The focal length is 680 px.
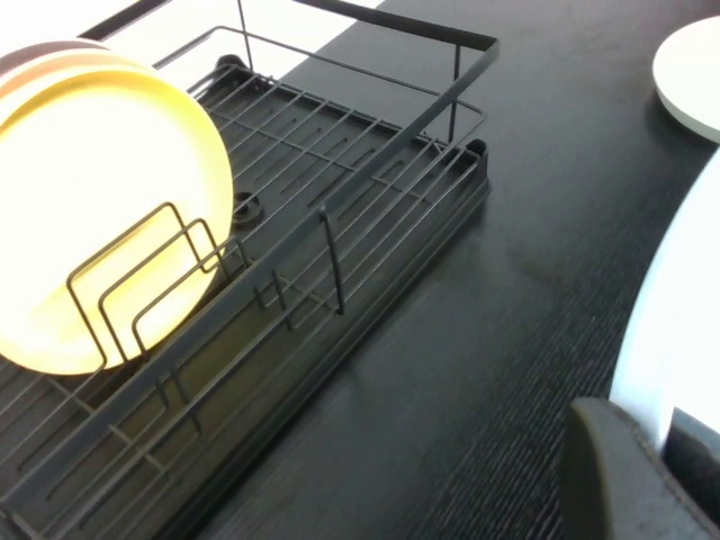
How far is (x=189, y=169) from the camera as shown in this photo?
0.471 m

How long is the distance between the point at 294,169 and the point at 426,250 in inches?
6.51

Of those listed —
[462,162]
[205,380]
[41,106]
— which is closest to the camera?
[41,106]

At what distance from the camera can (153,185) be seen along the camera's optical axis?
453 mm

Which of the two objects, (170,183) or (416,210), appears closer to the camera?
(170,183)

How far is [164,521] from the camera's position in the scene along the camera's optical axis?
404 mm

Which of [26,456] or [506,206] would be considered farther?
[506,206]

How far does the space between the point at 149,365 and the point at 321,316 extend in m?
0.190

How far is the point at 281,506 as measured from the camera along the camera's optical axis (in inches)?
3.09

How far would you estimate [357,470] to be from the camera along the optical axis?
431mm

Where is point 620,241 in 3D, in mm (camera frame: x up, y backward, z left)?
(30, -540, -209)

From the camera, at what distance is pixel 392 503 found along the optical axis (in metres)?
0.414

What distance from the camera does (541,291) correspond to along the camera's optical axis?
0.513 m

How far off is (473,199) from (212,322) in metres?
0.298

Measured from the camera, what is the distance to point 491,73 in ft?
2.380

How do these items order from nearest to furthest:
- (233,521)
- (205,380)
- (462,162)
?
(233,521)
(205,380)
(462,162)

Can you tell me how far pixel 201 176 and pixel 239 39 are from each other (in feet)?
1.012

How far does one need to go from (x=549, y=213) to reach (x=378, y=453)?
0.260 m

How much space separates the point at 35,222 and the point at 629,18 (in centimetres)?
67.2

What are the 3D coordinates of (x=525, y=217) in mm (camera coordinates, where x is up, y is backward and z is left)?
(51, -569, -142)

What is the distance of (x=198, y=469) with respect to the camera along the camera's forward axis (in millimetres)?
437

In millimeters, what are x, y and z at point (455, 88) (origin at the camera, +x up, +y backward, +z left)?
(136, -486, -71)

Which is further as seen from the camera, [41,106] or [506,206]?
[506,206]
